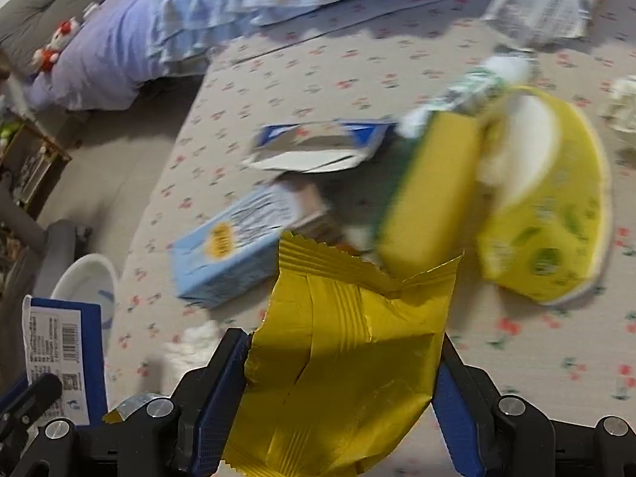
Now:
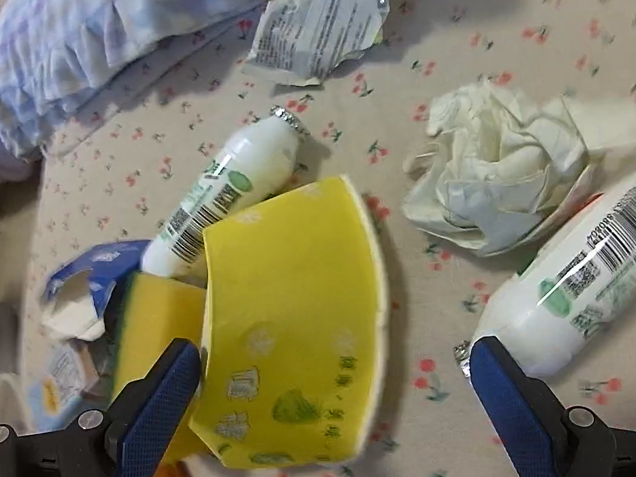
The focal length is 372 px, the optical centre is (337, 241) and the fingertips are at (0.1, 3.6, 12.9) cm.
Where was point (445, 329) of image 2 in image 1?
[633, 211]
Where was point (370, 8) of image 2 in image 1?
[575, 13]
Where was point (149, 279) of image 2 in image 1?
[456, 118]
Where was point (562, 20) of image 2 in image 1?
out of view
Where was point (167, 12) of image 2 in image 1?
out of view
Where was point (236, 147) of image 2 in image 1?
[498, 64]
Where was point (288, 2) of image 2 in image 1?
out of view
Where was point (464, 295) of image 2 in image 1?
out of view
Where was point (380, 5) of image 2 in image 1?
[582, 13]
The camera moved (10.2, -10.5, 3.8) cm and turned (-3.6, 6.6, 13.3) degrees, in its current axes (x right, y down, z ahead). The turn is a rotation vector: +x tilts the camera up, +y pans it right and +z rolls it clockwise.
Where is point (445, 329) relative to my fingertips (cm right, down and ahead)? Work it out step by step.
In image 1: (633, 211)
Lens distortion: too large to triangulate
Estimated depth ≈ 15.0 cm
Right of the camera ≈ 4.6 cm
Down from the camera ≈ 3.7 cm
From the fingertips = (right, down, depth) - fingertips = (4.6, 3.7, 15.0) - (0.1, 3.6, 12.9) = (4.5, 0.1, 2.1) cm
If I closed now, would that point be between the fingertips? no
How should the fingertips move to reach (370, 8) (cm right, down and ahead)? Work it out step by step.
In image 1: (575, 13)
Lens distortion: too large to triangulate
Estimated depth ≈ 17.8 cm
Right of the camera ≈ 1.9 cm
Down from the camera ≈ -13.0 cm
From the fingertips = (right, down, depth) - fingertips = (1.9, -13.0, 17.8) - (0.1, 3.6, 12.9) = (1.8, -16.6, 4.9) cm
If I closed now, would that point be between the fingertips? no
